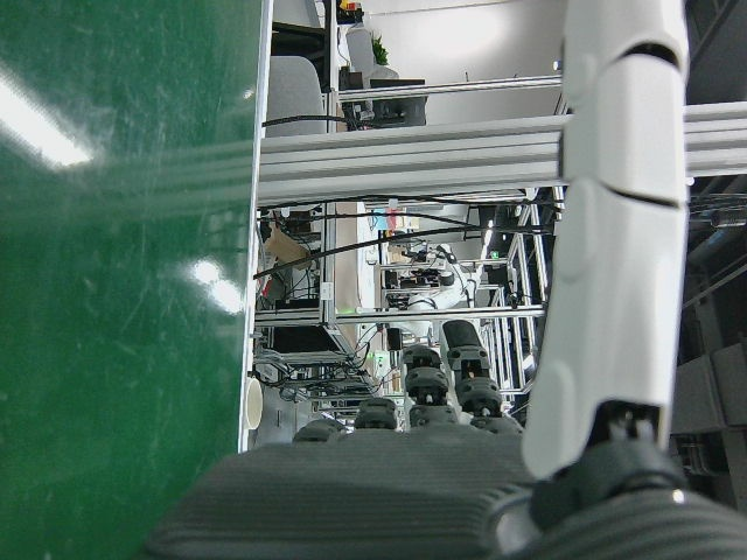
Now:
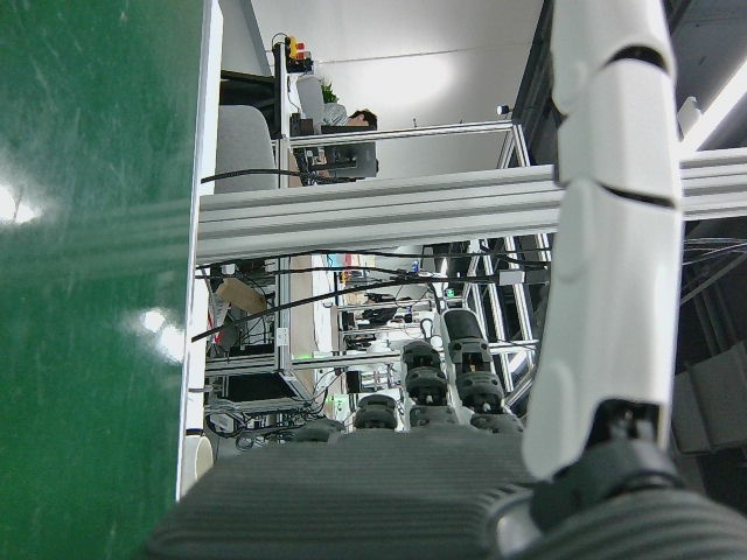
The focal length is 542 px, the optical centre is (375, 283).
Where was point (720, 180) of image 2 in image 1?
out of view
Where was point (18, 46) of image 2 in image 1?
out of view
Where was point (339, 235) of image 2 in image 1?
[386, 180]
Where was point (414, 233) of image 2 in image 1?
[461, 180]
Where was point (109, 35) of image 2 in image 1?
out of view
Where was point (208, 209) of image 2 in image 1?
[259, 153]
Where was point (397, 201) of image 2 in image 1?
[444, 147]
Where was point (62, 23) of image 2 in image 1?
out of view
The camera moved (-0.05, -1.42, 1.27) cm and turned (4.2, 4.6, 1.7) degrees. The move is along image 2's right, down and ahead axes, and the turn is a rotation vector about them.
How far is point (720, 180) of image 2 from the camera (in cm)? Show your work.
Match in image 1: out of view, so can't triangulate
Estimated depth ≈ 51.2 cm
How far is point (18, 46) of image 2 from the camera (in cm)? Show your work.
Match in image 1: out of view, so can't triangulate
Estimated depth ≈ 17.3 cm
